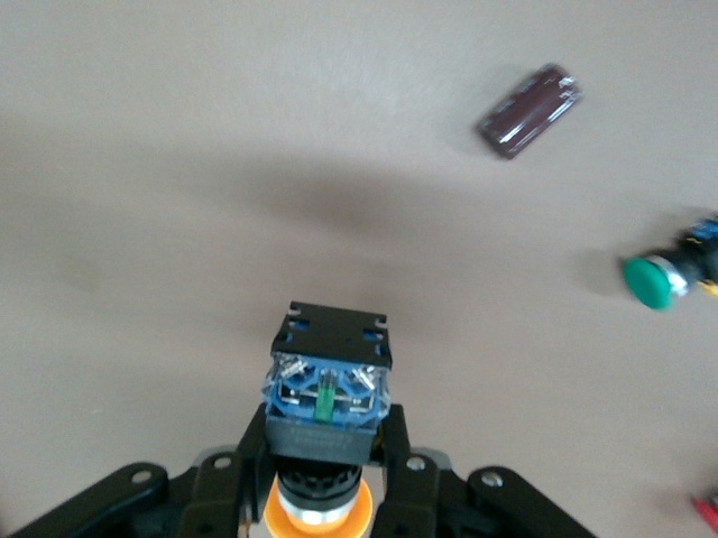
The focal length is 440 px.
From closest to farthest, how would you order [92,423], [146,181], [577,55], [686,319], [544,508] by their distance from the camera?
[544,508], [577,55], [146,181], [686,319], [92,423]

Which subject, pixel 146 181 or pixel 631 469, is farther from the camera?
pixel 631 469

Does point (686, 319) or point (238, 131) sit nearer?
point (238, 131)

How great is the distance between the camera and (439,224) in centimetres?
29.4

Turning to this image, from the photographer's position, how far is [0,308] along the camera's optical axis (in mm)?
316

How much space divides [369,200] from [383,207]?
10 mm

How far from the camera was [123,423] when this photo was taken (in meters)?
0.345

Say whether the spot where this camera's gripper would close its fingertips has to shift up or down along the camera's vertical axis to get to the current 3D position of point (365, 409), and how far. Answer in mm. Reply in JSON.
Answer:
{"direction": "up", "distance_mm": 19}

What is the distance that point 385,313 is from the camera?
1.031ft

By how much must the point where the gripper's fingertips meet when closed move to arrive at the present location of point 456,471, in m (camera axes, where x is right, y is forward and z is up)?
(0.088, 0.191, -0.105)

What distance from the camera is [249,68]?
0.266m

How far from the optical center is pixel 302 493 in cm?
13.5

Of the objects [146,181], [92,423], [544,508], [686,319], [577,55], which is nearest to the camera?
[544,508]

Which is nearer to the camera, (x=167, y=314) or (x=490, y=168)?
(x=490, y=168)

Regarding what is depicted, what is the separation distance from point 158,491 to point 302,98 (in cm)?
23.2

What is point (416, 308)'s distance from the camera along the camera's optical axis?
1.027 feet

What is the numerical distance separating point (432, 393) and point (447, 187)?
0.515 feet

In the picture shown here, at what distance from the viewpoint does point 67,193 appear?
0.951ft

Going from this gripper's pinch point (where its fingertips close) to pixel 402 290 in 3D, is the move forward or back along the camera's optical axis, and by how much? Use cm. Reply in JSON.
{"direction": "forward", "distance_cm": 14.5}

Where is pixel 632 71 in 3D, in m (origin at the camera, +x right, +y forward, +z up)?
(0.167, 0.265, 0.123)

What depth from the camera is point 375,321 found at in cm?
14.1

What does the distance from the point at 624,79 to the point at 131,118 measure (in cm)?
31.0

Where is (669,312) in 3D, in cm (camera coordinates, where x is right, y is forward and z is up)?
(22.3, 31.2, -3.0)

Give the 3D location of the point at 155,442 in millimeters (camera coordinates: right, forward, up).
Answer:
(-168, 350, -139)

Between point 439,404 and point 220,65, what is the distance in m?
0.282

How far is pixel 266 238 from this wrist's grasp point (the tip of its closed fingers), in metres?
0.167

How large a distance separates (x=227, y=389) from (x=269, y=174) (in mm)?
169
